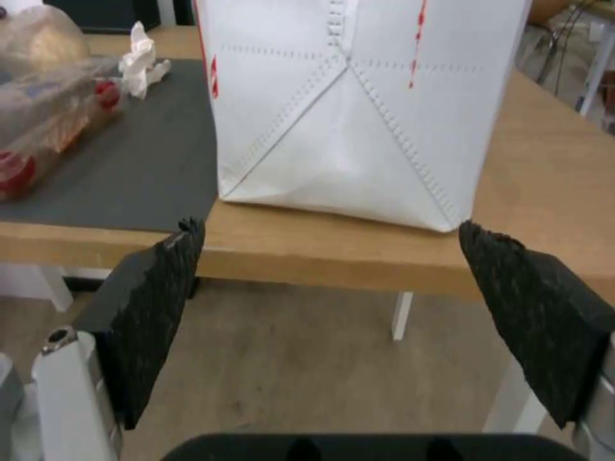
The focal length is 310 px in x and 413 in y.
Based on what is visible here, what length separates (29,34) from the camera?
0.41 metres

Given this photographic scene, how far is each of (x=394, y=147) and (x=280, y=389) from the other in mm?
911

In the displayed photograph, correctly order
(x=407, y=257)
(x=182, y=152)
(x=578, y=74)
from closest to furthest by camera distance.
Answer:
(x=407, y=257) < (x=182, y=152) < (x=578, y=74)

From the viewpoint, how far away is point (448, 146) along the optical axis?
21.3 centimetres

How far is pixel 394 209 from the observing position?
0.23m

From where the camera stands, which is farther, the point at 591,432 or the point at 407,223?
the point at 407,223

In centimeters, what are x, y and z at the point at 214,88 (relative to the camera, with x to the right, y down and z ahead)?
(-7.2, -8.2, 23.8)

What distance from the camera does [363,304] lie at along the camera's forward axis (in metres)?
1.25

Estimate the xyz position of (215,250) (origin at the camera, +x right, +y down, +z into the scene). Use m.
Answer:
(-0.070, 0.011, 0.235)

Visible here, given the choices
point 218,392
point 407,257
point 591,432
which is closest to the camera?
point 591,432

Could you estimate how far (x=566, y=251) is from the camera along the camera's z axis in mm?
234

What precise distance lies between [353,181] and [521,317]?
5.78 inches

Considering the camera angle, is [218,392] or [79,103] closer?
[79,103]

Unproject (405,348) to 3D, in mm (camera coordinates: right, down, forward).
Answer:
(346, 316, 1118)

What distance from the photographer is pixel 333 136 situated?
22.1 centimetres

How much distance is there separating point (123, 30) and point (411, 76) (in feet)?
2.40

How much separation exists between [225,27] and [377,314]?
111.1 centimetres

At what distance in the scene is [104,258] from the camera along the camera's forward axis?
247 mm

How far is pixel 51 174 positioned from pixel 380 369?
0.99 m

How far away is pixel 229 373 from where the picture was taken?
1.04 metres

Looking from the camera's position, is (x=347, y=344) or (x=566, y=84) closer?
(x=347, y=344)

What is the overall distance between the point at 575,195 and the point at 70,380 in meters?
0.37

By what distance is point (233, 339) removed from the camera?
1121 millimetres
